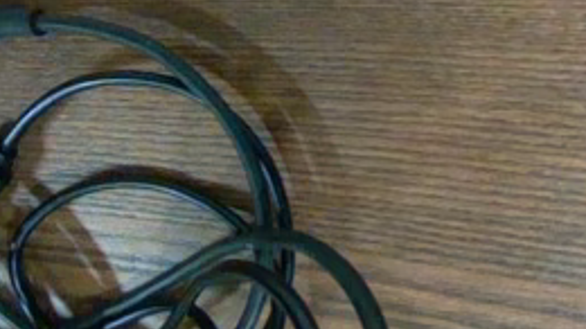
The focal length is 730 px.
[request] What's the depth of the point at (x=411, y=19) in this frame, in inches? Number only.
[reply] 6.2
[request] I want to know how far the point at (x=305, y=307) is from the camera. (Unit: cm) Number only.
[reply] 16.6
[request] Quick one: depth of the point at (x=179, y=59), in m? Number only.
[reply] 0.172
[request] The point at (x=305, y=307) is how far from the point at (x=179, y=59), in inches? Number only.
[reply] 2.5
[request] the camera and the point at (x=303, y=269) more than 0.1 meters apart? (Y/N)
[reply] Y
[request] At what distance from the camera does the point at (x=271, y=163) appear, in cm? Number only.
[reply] 17.3
